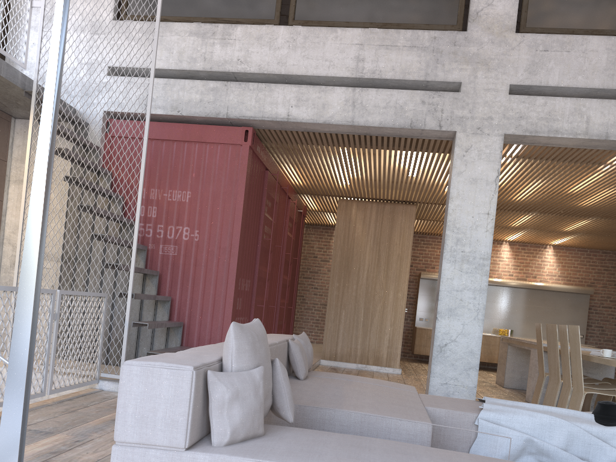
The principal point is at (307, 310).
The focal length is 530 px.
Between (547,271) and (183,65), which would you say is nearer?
(183,65)

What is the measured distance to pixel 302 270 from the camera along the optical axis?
46.6 ft

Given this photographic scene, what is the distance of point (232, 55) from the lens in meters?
6.37

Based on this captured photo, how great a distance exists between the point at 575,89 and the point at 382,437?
4.82 metres

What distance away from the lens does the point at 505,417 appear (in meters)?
3.86

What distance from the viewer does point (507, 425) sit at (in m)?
3.85

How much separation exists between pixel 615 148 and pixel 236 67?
4520 mm

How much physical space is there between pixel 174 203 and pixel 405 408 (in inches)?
167

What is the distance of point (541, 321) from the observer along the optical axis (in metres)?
13.0

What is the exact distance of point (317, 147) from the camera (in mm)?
7167

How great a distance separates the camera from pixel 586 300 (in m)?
12.8

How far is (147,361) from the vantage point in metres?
2.27

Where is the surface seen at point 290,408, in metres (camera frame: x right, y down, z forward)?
(-0.10, 0.53, 2.84)

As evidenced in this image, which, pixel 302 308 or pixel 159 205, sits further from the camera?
pixel 302 308

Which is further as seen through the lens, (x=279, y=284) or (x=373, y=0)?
(x=279, y=284)

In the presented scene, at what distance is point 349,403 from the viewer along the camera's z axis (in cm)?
366

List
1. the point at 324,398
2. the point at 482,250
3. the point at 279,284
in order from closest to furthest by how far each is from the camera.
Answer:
the point at 324,398 → the point at 482,250 → the point at 279,284

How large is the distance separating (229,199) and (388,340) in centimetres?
469

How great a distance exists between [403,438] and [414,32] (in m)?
4.88

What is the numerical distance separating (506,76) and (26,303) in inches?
220

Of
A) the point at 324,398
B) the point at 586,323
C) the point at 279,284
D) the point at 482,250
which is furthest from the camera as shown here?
the point at 586,323

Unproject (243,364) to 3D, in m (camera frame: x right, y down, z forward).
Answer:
(-0.31, 0.26, 2.51)

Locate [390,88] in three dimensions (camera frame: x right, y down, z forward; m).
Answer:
(0.99, -2.68, 6.36)
